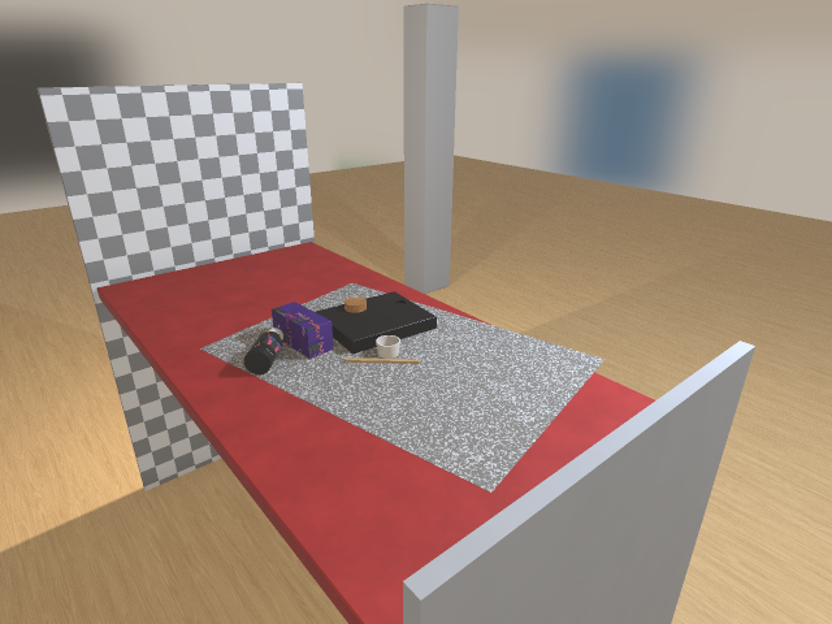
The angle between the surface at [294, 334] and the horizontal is 90 deg.
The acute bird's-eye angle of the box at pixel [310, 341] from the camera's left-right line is 46 deg.
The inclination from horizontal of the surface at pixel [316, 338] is 90 deg.
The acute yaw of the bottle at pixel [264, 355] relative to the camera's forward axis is 4 deg.
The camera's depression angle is 25 deg.
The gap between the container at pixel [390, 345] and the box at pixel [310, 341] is 8 centimetres.
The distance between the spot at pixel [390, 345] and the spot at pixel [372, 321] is 7 centimetres.
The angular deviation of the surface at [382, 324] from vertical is 89 deg.
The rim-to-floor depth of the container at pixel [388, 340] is 2 centimetres.
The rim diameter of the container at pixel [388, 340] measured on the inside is 4 centimetres.
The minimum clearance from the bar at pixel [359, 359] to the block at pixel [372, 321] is 2 centimetres.
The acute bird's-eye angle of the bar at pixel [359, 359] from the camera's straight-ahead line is 88 deg.
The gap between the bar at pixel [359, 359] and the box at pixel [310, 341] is 5 centimetres.
